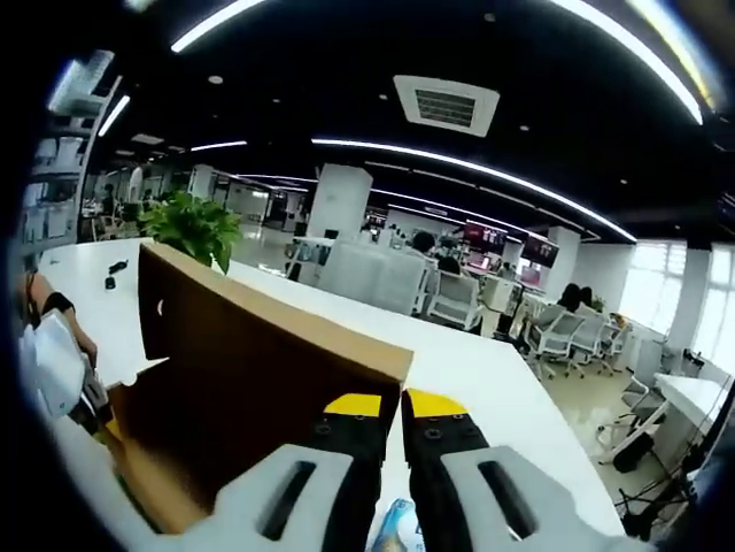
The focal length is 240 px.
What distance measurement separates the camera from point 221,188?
4495mm

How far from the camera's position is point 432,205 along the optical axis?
460.0cm

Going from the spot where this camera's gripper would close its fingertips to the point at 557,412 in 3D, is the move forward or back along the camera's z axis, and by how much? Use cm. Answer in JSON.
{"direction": "forward", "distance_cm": 32.7}

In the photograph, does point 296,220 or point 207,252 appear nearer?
point 207,252

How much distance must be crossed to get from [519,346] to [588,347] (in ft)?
3.260

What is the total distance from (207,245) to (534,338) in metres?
2.866

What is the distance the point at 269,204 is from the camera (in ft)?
15.227

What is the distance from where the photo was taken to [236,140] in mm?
3715

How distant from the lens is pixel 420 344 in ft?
2.456

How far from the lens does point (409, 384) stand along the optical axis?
1.697 ft

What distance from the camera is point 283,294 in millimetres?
863

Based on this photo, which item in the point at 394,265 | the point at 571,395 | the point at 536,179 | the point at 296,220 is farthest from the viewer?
the point at 296,220

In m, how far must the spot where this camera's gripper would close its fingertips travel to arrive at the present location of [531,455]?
0.427

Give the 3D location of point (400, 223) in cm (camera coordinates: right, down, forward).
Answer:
(29.6, -112.2, 467.7)

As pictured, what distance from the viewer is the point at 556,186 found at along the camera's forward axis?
3.017 metres

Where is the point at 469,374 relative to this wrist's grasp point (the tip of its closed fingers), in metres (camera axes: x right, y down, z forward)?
(0.223, 0.206, 0.487)

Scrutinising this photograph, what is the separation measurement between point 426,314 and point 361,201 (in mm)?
3441

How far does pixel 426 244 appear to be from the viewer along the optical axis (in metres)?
2.600

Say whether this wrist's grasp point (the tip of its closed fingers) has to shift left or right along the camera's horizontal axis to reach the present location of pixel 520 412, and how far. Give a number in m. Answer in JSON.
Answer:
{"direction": "right", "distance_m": 0.316}

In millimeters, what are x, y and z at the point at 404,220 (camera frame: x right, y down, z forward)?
(386, -1190, 4661)

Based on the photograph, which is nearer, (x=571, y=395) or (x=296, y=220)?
(x=571, y=395)

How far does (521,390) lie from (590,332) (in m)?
2.691

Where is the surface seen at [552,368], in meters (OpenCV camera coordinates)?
(2.254, 1.179, 2.533)

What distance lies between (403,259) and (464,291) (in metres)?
1.484

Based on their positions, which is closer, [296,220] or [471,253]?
[471,253]

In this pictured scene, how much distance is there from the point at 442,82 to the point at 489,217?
3559 mm

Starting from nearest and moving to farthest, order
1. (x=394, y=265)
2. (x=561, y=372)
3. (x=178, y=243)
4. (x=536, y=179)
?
(x=178, y=243), (x=394, y=265), (x=561, y=372), (x=536, y=179)
